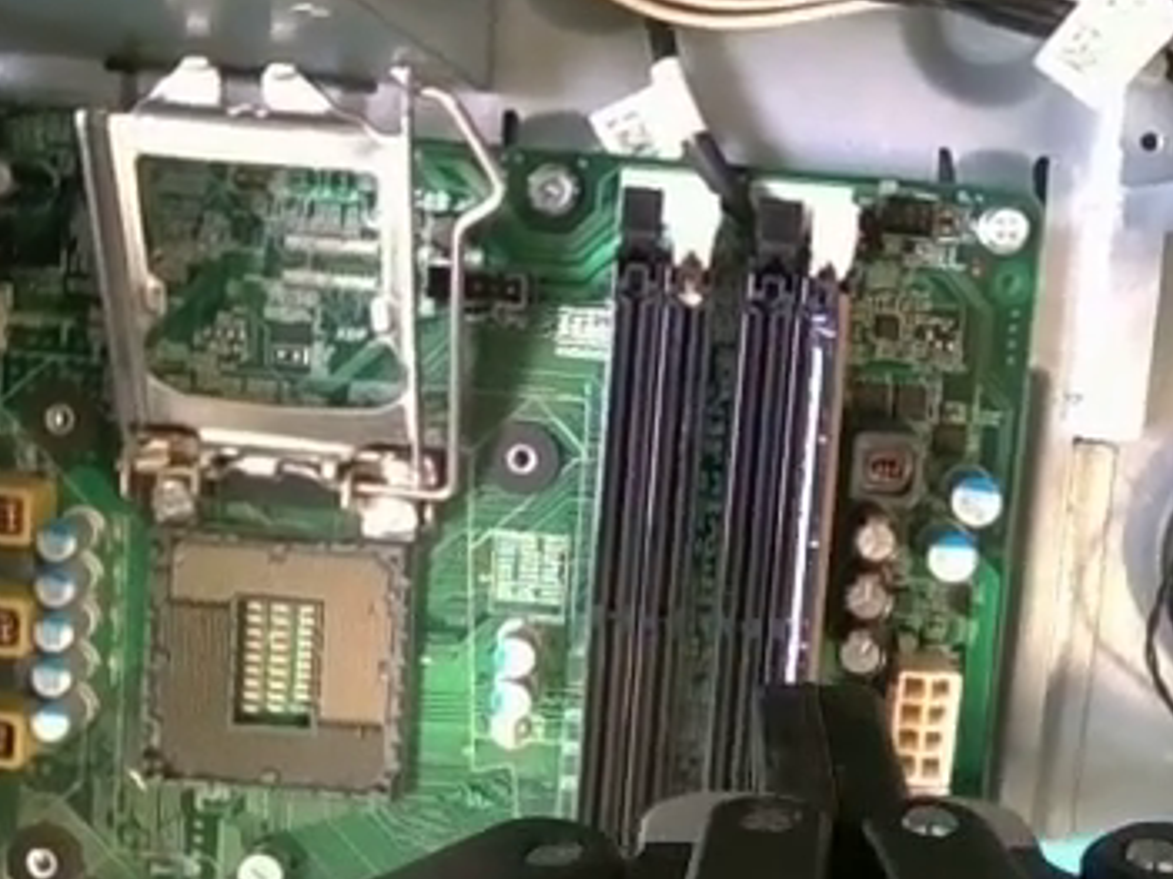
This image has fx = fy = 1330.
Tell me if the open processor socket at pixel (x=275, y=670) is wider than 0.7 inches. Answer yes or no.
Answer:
Yes
